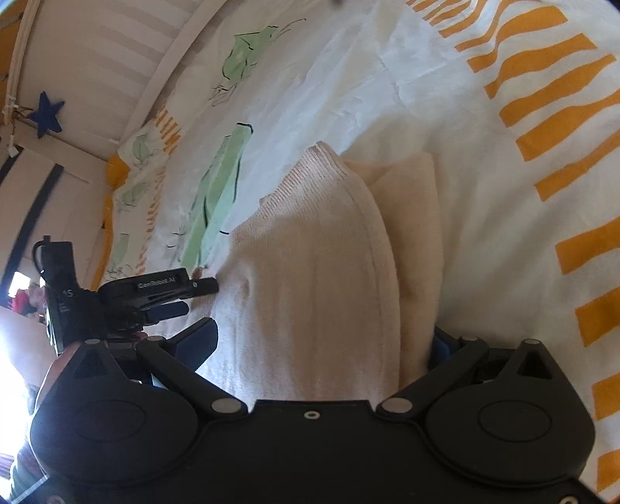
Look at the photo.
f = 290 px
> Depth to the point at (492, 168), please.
Roughly 121 mm.
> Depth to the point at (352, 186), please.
Roughly 161 mm.
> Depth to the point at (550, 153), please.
Roughly 96 mm.
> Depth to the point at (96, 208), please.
Roughly 1086 mm.
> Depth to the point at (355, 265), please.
Roughly 145 mm.
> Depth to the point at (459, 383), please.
Roughly 66 mm.
